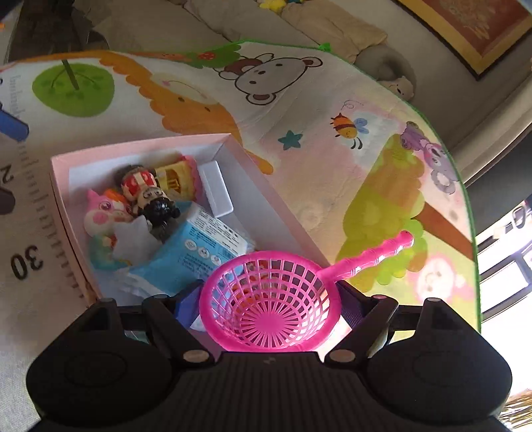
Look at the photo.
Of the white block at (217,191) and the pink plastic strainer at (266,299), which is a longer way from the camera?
white block
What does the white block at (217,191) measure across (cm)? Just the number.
1.8
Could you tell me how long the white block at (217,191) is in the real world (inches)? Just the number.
1.9
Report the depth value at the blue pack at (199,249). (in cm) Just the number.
18.0
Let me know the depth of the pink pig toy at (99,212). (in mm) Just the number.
159
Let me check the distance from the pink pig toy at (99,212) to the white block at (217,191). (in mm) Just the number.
100
